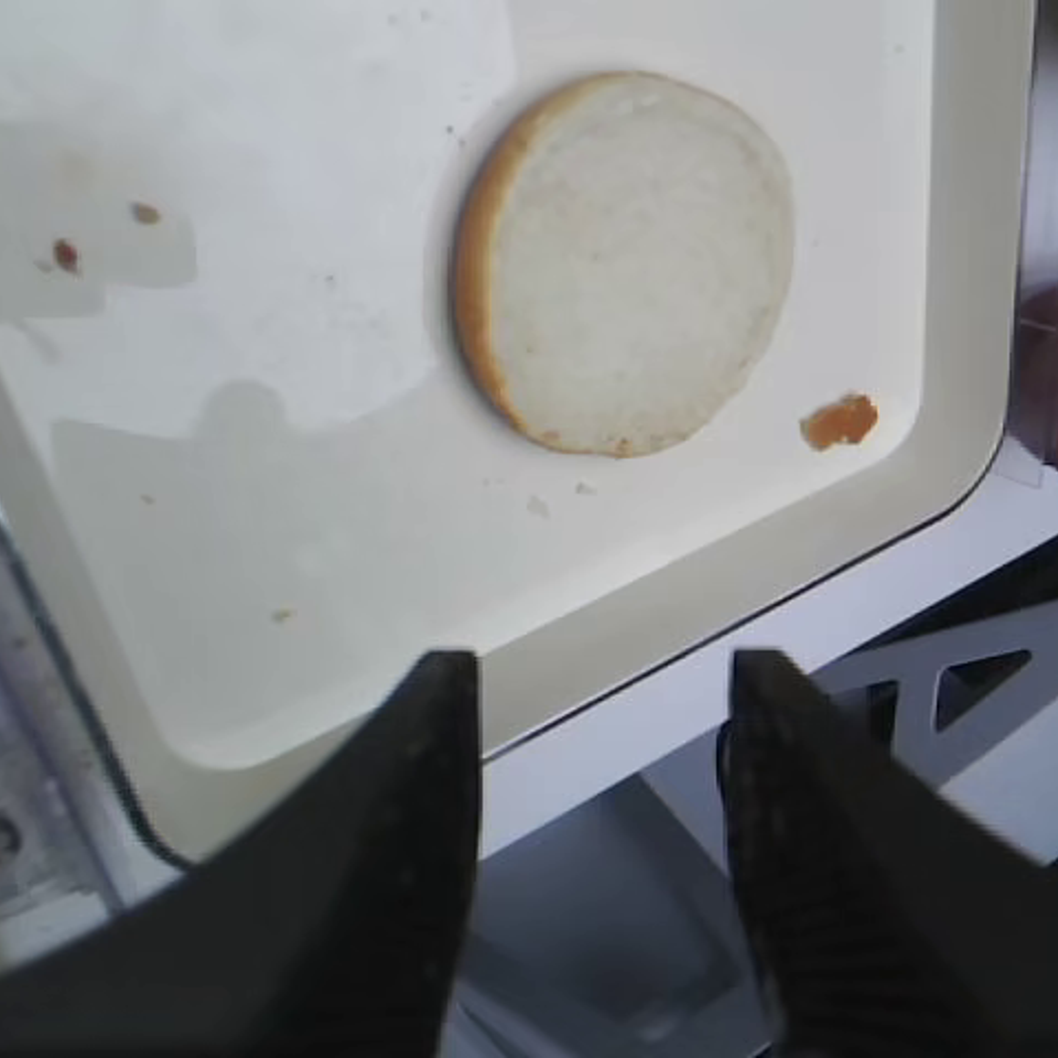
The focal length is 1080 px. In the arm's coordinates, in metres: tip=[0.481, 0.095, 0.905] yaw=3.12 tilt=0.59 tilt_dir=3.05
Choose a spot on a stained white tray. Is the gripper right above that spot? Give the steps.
Stained white tray: pixel (292, 441)
Spot straight below the gripper: (250, 411)
Error right in the image ≈ 0.007 m
Error up in the image ≈ -0.009 m
Image right, in the arm's axes = (cos(yaw), sin(yaw)) = (cos(3.12), sin(3.12)) = (-1.000, 0.022)
Image up, in the arm's axes = (-sin(yaw), cos(yaw)) = (-0.022, -1.000)
Move = error right · image right + error up · image up = 0.007 · (-1.000, 0.022) + (-0.009) · (-0.022, -1.000) = (-0.007, 0.009) m
New position = tip + move = (0.481, 0.095) + (-0.007, 0.009) = (0.474, 0.104) m
Distance to move = √((-0.007)² + 0.009²) = 0.011 m
Lined up (within 0.02 m)? 0.011 < 0.02, so yes
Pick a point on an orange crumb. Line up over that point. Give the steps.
Orange crumb: pixel (840, 422)
Spot straight below the gripper: (250, 411)
Error right in the image ≈ 0.164 m
Error up in the image ≈ -0.035 m
Image right, in the arm's axes = (cos(yaw), sin(yaw)) = (cos(3.12), sin(3.12)) = (-1.000, 0.022)
Image up, in the arm's axes = (-sin(yaw), cos(yaw)) = (-0.022, -1.000)
Move = error right · image right + error up · image up = 0.164 · (-1.000, 0.022) + (-0.035) · (-0.022, -1.000) = (-0.163, 0.039) m
New position = tip + move = (0.481, 0.095) + (-0.163, 0.039) = (0.318, 0.134) m
Distance to move = √((-0.163)² + 0.039²) = 0.168 m
Lined up to begin with (within 0.02 m)? 0.168 ≥ 0.02, so no
